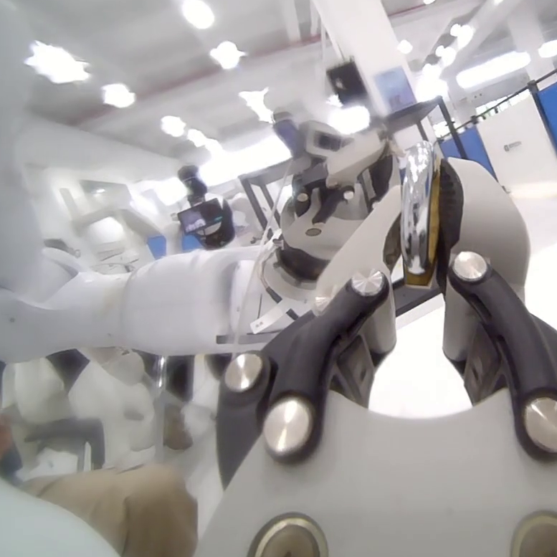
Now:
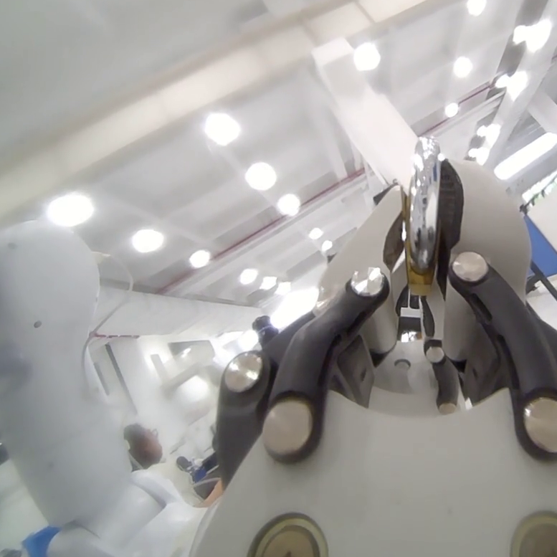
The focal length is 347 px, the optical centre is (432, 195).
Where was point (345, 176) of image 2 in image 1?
[298, 39]
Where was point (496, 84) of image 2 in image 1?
out of view
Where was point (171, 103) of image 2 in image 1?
out of view
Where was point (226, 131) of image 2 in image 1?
out of view
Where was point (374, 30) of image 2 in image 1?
out of view
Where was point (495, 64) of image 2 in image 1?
out of view
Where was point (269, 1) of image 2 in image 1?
out of view
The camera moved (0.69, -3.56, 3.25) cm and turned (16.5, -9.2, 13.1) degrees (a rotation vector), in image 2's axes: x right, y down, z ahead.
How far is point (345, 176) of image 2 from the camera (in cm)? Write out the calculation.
Match in image 1: (298, 39)
Lens distortion: small
With the camera's turn undone = (298, 39) rotated by (-16.5, 9.2, -13.1) degrees = (348, 176)
Disparity in x = 348 − 345 = 3 px, too small to triangulate
Depth ≈ 636.8 cm
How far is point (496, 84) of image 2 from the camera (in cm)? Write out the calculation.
Match in image 1: out of view, so can't triangulate
Depth ≈ 660.6 cm
